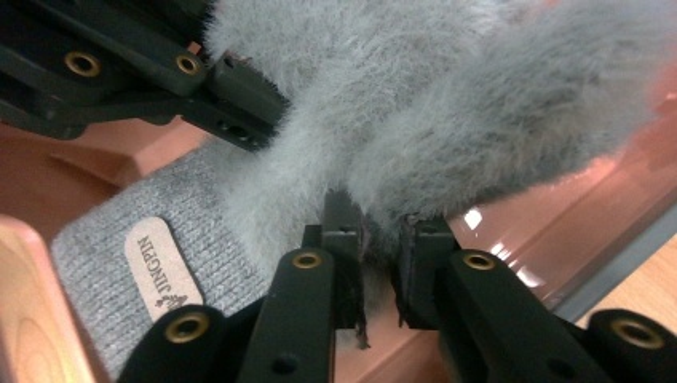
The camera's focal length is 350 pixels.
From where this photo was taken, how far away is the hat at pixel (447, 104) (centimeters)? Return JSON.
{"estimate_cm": 8.1}
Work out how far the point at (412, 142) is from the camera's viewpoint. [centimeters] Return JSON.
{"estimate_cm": 8.2}
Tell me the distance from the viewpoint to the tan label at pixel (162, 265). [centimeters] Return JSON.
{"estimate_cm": 8.9}
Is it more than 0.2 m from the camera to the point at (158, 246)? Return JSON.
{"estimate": false}
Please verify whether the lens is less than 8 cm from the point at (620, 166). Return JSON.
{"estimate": false}
